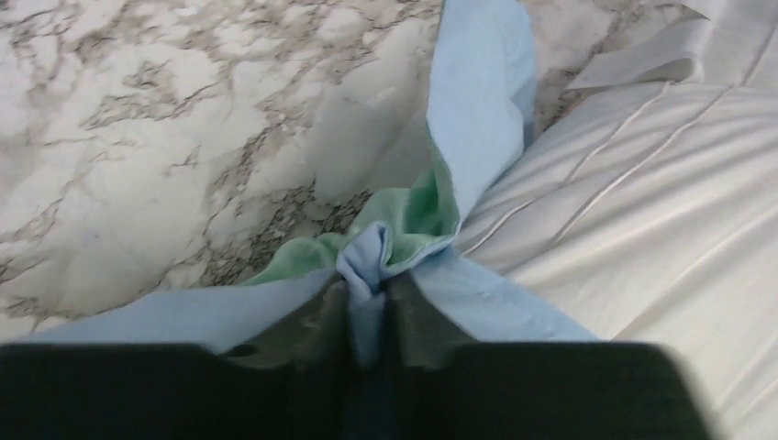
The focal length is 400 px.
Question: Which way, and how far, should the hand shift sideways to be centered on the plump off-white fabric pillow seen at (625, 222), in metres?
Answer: 0.112 m right.

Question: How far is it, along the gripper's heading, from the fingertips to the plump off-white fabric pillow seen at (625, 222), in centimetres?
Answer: 3.3 cm.

